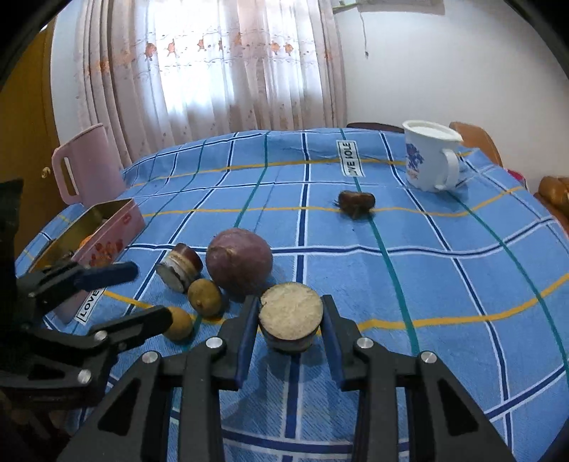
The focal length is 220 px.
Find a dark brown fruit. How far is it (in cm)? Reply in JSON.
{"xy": [356, 202], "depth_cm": 22.7}
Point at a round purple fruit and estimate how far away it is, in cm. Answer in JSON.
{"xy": [239, 261], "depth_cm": 14.3}
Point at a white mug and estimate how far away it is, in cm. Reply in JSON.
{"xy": [429, 160], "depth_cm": 24.8}
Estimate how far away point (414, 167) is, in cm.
27.6
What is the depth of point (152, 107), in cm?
83.6
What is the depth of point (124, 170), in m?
0.501
